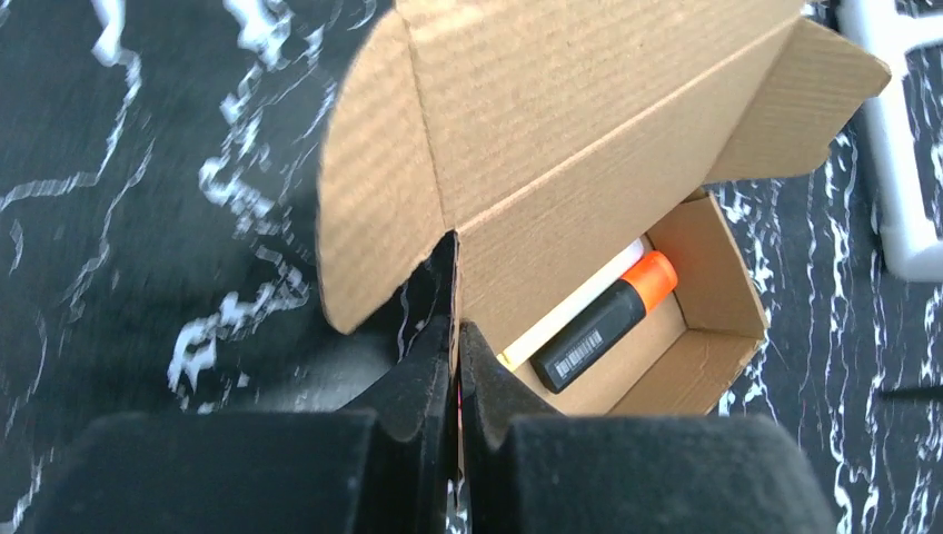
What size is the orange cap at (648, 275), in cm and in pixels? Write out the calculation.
Real size ≈ 2.6 cm
Opposite edges: (637, 263), (666, 296)
Size in pixels = √((666 - 637)² + (296 - 263)²) = 44 px
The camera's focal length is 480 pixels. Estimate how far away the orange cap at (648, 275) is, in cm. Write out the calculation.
Depth = focal length × real size / size in pixels = 480 × 2.6 / 44 = 28.4 cm
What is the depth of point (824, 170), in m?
0.38
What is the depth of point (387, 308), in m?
0.23
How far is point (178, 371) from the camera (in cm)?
19.4
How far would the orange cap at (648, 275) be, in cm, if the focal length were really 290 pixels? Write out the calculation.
Depth = focal length × real size / size in pixels = 290 × 2.6 / 44 = 17.1 cm
